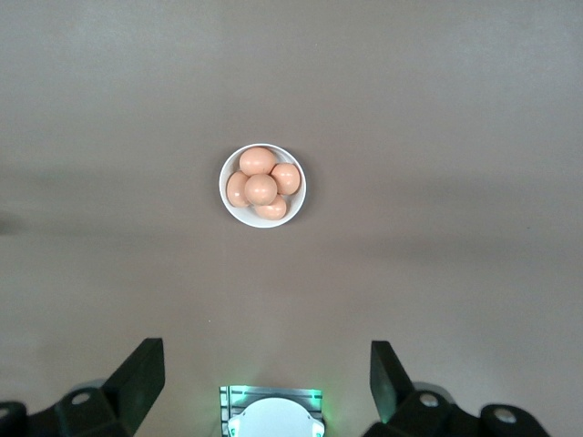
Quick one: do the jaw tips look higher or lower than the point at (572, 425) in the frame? higher
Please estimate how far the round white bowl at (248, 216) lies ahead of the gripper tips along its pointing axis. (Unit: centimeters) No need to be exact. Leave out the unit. 35
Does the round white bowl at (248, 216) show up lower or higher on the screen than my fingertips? higher
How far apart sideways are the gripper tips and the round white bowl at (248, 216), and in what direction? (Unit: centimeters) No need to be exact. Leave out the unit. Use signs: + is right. -5
